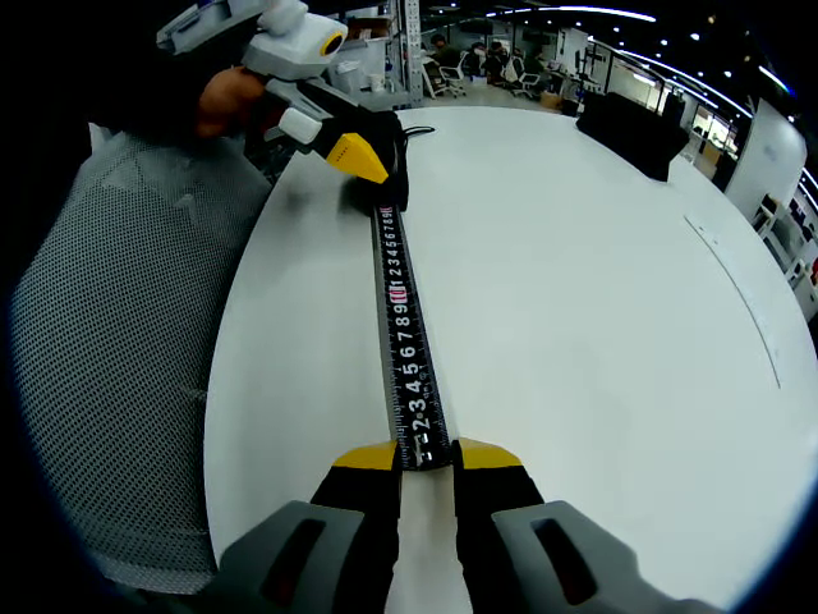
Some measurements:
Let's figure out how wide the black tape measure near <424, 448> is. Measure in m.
0.024 m
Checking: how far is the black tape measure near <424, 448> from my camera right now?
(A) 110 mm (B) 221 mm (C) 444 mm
A
